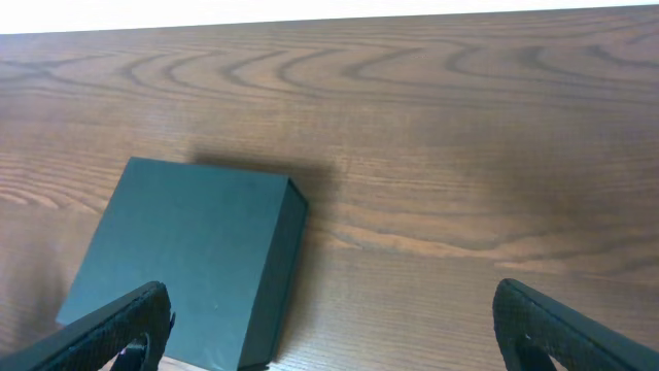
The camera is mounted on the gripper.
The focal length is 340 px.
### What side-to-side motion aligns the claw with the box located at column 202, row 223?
12.5 cm to the left

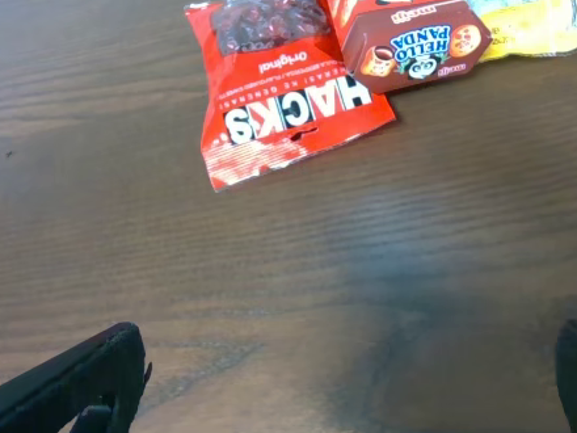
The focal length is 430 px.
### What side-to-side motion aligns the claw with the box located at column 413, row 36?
3.7 cm to the right

